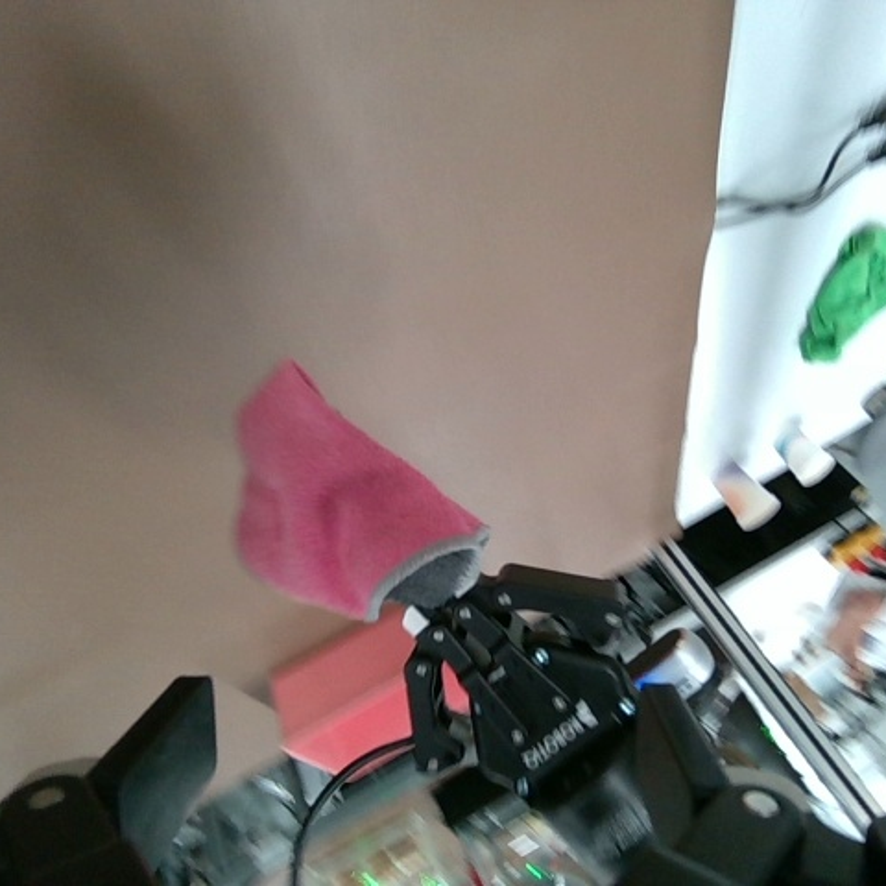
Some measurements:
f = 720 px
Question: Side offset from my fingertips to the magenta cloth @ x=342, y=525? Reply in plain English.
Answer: The left/right displacement of the magenta cloth @ x=342, y=525 relative to the tool tip is 5.3 cm to the left.

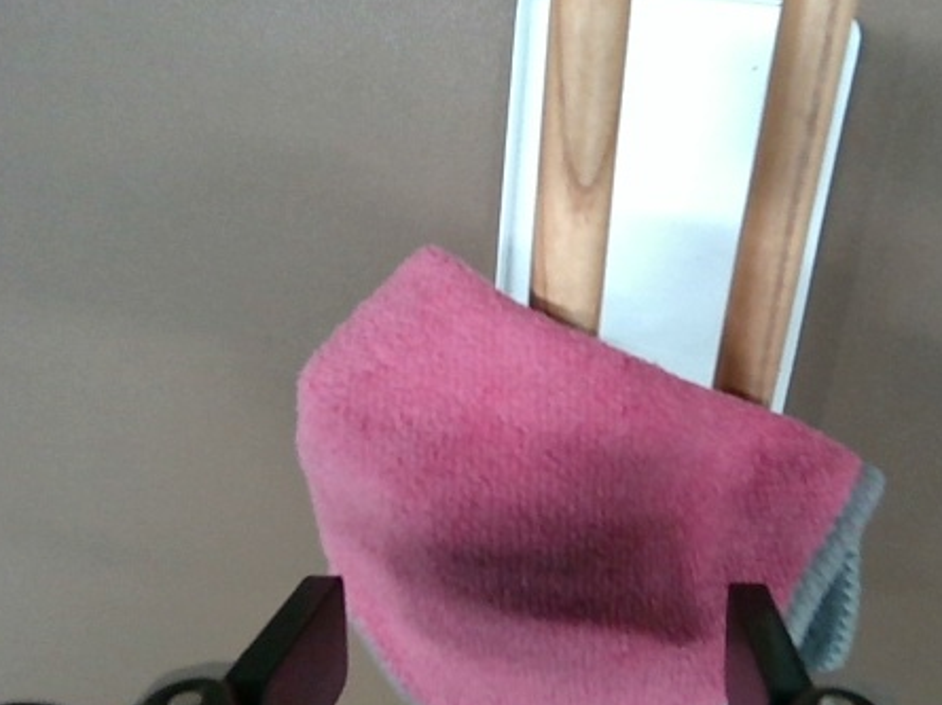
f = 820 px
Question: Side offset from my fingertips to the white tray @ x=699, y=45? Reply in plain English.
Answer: The left/right displacement of the white tray @ x=699, y=45 relative to the tool tip is 4.5 cm to the right.

